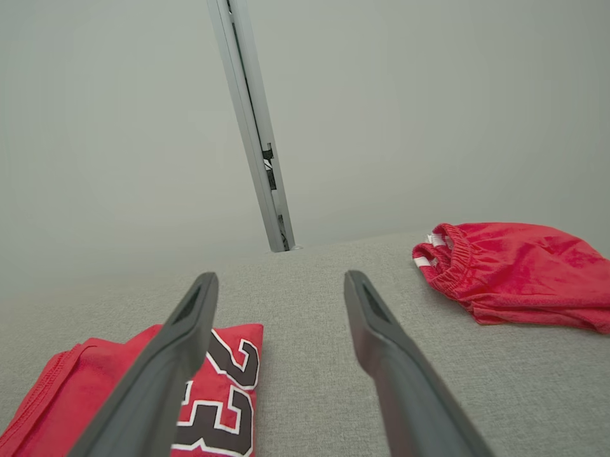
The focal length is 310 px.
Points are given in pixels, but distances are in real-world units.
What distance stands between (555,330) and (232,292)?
320 millimetres

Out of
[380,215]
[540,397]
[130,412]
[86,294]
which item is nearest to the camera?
[130,412]

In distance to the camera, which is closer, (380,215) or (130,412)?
(130,412)

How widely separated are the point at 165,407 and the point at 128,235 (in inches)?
31.61

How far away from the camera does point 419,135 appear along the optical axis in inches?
26.32

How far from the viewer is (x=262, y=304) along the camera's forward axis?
357mm

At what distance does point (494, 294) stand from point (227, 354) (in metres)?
0.23

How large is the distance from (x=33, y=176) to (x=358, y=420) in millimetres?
858

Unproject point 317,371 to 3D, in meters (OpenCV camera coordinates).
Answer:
(0.010, 0.119, 0.261)

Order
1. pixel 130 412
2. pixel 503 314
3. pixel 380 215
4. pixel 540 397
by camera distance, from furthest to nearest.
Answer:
1. pixel 380 215
2. pixel 503 314
3. pixel 540 397
4. pixel 130 412

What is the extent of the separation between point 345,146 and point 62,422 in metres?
0.63

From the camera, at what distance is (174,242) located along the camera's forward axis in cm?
76.2

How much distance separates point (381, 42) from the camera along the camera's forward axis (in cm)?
60.6

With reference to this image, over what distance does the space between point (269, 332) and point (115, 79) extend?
0.63 metres

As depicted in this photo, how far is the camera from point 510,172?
0.69 meters

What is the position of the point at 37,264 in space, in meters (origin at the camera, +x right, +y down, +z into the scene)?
(-0.713, 0.098, 0.765)

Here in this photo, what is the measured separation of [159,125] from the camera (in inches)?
25.97

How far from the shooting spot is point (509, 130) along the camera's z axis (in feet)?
2.15

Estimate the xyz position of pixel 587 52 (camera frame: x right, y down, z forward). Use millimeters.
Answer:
(522, -325, 596)

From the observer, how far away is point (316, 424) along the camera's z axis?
22.2 centimetres

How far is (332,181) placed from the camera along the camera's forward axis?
28.18 inches

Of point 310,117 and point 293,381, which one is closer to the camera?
point 293,381

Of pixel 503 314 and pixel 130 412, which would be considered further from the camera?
pixel 503 314
